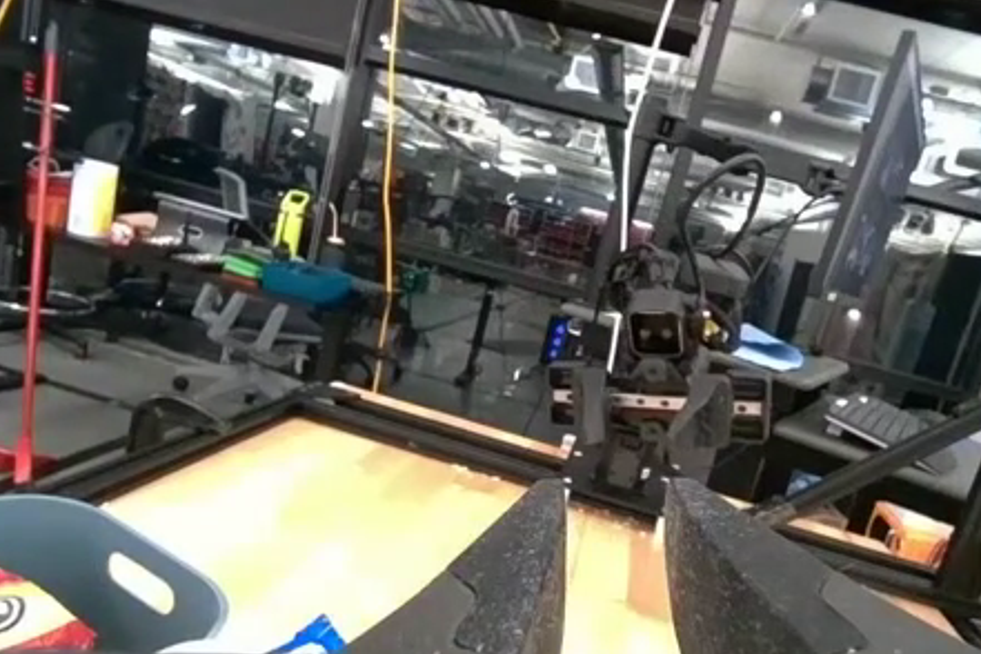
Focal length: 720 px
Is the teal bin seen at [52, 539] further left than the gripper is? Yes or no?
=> Yes.
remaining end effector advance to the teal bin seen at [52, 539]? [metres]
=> 0.20 metres.
